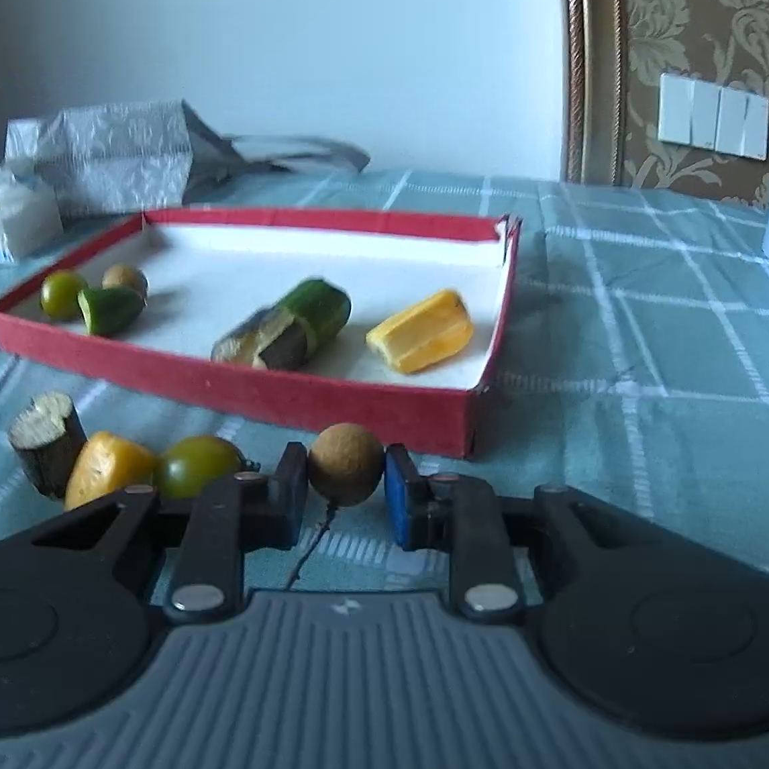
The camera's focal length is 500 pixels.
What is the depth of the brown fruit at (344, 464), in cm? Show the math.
True size ~ 2.1 cm
Opposite edges: (324, 498), (366, 429)
Apparent size = sqrt((366 - 324)**2 + (498 - 429)**2) = 81 px
Depth = focal length * true size / apparent size = 500 * 2.1 / 81 = 13.0 cm
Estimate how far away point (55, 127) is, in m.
0.50
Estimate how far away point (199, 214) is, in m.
0.41
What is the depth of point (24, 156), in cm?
48.5
